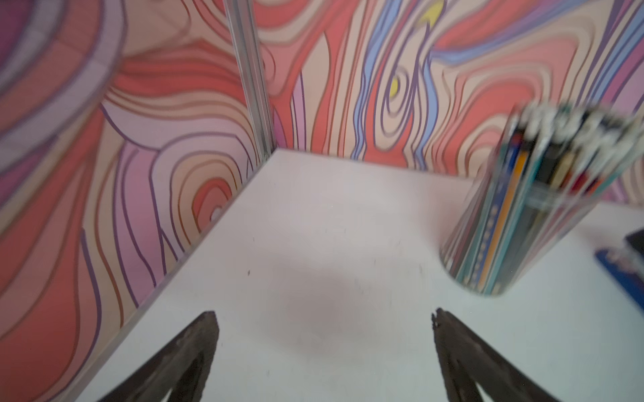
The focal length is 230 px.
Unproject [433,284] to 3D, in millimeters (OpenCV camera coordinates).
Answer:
(134, 98, 273)

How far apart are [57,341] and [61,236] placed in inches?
4.07

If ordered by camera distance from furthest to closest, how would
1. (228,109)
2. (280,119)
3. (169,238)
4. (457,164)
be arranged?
(280,119) → (457,164) → (228,109) → (169,238)

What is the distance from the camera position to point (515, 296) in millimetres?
261

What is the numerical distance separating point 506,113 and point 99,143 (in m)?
0.556

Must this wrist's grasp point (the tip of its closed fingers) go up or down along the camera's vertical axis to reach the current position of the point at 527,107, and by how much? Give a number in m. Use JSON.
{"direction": "up", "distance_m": 0.120}

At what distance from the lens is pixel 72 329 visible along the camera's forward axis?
0.789 ft

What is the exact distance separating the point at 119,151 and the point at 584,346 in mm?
527

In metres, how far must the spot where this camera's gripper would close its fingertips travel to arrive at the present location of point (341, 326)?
0.168

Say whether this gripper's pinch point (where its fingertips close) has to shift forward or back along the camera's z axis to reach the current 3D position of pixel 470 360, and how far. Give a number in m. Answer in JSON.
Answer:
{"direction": "back", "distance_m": 0.024}

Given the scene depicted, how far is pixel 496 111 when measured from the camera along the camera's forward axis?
370 mm

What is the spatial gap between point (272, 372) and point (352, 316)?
93 millimetres

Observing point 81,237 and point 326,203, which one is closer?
point 81,237

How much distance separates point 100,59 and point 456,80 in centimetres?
46.3

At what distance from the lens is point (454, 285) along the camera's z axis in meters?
0.272

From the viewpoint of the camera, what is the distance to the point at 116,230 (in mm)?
265

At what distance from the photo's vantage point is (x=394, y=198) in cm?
38.2

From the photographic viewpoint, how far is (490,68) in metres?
0.343

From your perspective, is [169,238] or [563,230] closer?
[563,230]

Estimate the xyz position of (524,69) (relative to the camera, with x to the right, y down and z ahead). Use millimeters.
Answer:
(297, -178, 332)

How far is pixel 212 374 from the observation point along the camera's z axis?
0.706 ft

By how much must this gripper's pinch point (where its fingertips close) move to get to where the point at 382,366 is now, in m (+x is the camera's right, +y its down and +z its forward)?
(0.057, 0.102, 0.121)

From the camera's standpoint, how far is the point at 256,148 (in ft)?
1.690

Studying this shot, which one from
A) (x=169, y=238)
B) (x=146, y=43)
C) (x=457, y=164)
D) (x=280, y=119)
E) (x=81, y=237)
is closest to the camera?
(x=81, y=237)

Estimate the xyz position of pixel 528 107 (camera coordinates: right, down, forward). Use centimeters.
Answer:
(16.7, -6.9, 18.3)

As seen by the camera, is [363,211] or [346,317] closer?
[346,317]

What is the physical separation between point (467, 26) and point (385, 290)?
1.199 ft
